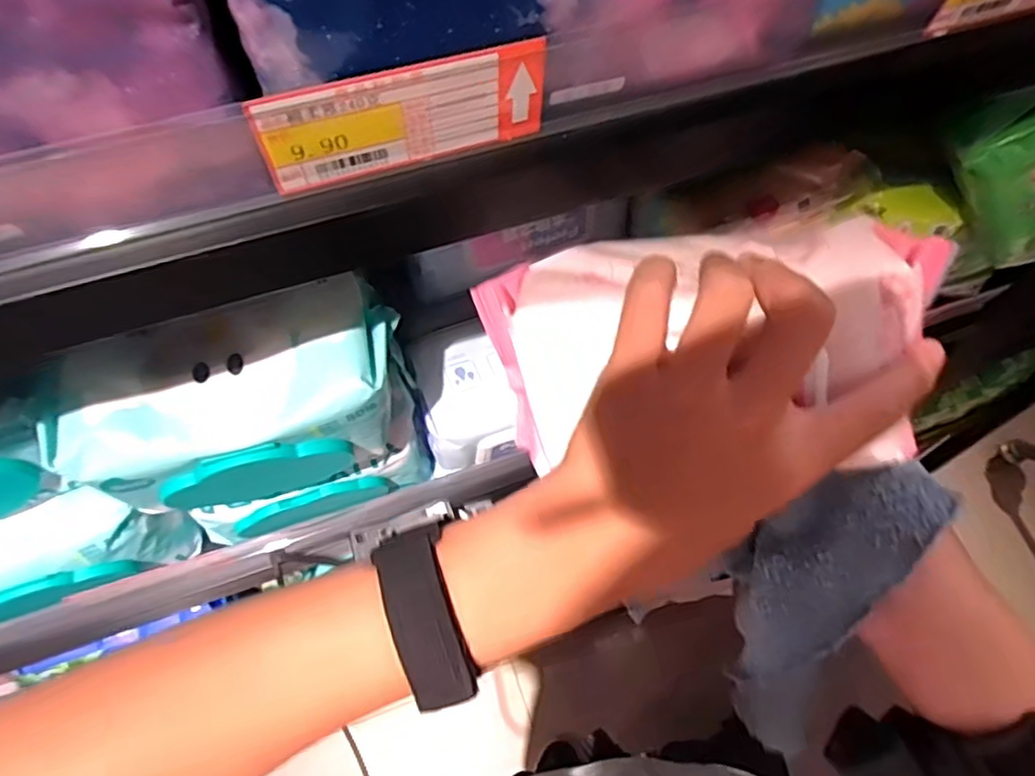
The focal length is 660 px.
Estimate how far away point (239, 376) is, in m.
0.321
